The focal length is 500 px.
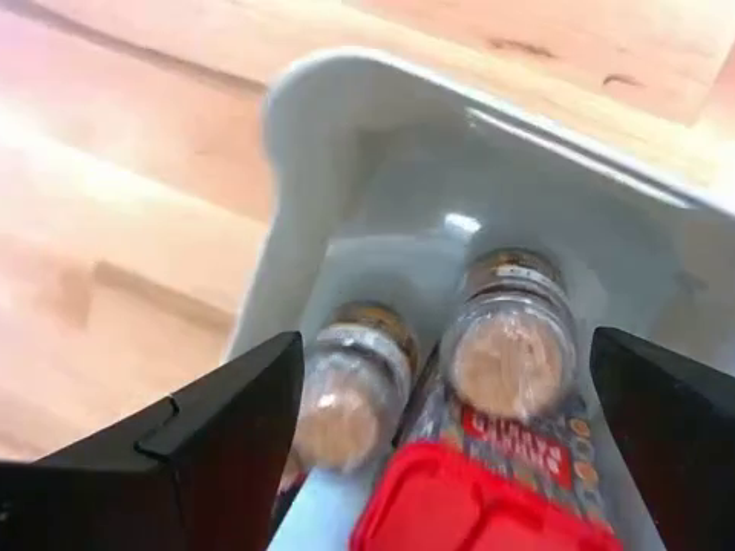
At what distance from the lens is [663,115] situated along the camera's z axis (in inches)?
6.17

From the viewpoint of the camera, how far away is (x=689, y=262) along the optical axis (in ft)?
0.516

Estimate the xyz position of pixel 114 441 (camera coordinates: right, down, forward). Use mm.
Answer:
(-31, 20, 64)

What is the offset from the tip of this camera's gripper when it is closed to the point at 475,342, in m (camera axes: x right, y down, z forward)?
(0.009, 0.000, 0.026)

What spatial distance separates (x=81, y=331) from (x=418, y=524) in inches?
7.58

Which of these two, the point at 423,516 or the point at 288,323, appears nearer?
the point at 423,516

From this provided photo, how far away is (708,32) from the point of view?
14.7cm

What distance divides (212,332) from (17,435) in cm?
13.7

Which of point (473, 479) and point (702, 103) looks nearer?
point (473, 479)

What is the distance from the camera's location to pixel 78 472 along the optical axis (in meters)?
0.046

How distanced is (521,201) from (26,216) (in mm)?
216

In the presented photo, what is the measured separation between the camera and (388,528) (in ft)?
0.419

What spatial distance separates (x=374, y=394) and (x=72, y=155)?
16.9cm

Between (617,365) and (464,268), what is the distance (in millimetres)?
93

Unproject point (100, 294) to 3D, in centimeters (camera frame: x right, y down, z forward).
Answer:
(-12.0, 0.9, 23.6)

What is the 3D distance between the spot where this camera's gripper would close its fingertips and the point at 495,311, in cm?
3.2

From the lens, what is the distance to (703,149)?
0.512 ft

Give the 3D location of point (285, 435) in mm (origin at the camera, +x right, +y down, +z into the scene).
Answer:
(-15, 30, 96)

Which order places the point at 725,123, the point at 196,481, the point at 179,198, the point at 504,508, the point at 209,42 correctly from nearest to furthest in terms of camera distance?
the point at 196,481, the point at 504,508, the point at 725,123, the point at 209,42, the point at 179,198

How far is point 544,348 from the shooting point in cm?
12.9

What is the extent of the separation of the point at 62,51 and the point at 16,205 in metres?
0.073

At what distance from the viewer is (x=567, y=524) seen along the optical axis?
117 mm

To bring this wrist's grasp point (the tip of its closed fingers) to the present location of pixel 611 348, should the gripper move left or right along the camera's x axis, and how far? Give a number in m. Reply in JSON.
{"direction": "right", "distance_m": 0.028}

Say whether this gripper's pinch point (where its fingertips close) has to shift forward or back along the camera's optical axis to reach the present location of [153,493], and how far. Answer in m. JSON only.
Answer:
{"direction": "back", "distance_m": 0.051}

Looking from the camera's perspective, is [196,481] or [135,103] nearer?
[196,481]

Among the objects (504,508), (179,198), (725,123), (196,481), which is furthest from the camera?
(179,198)

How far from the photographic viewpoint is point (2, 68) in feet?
0.715
